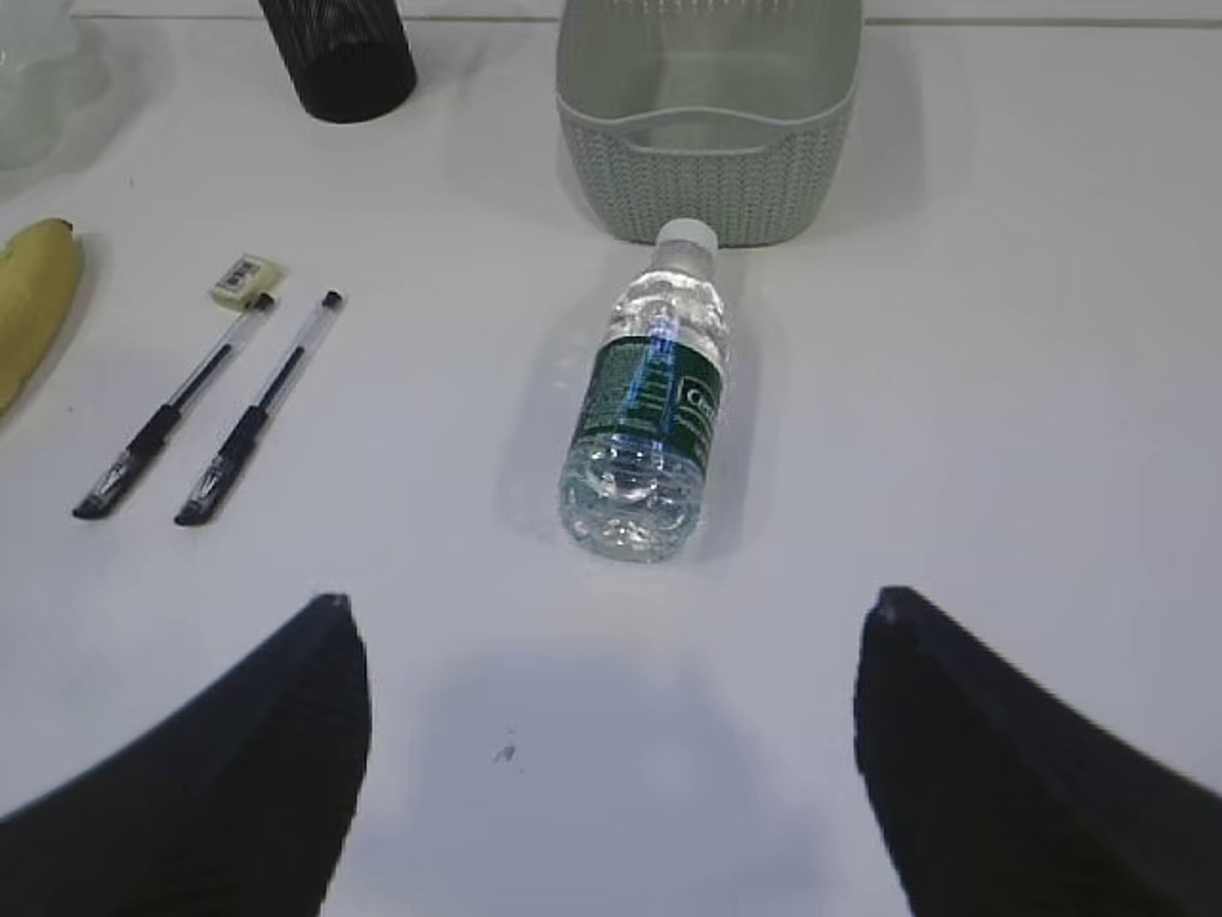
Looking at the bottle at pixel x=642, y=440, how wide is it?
56 millimeters
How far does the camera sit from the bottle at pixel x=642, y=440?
381 millimeters
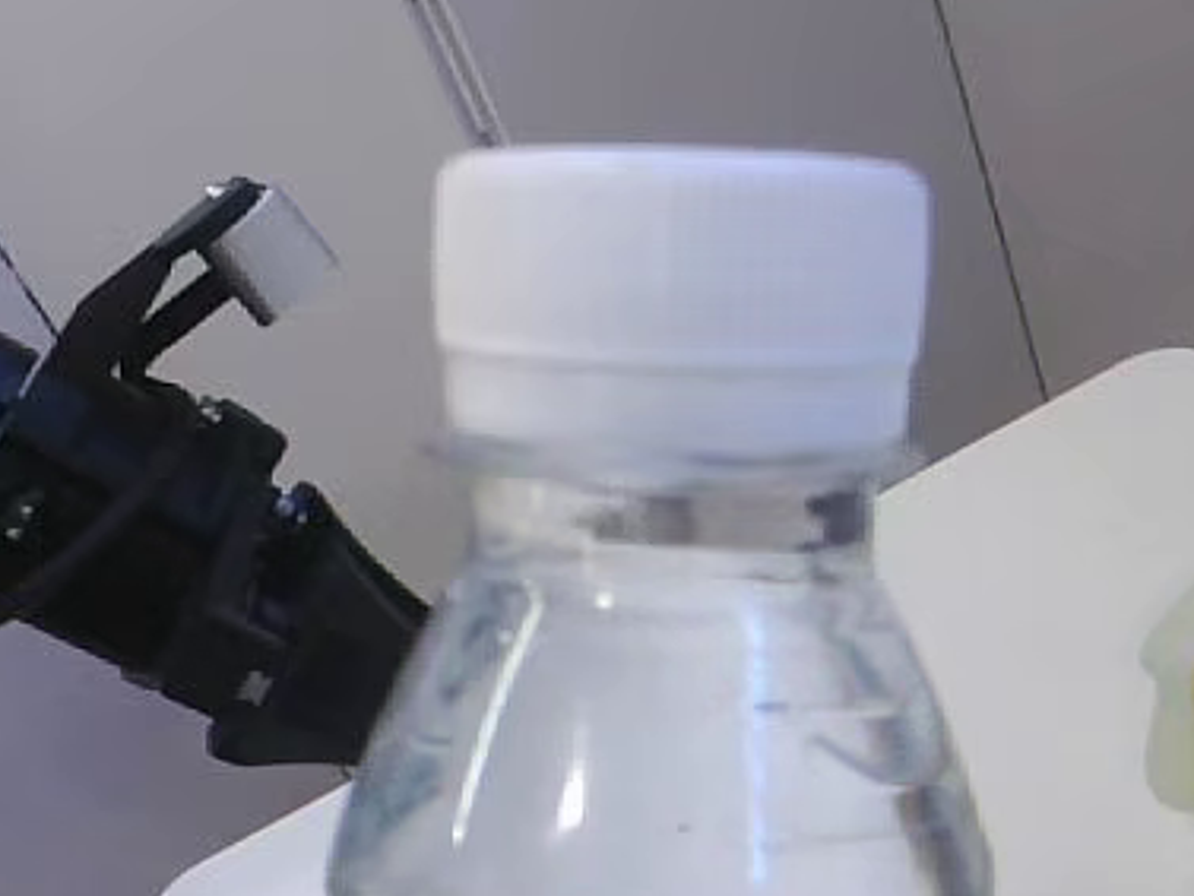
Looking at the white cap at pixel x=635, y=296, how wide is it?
17 millimeters
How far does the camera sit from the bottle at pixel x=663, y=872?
97 millimeters
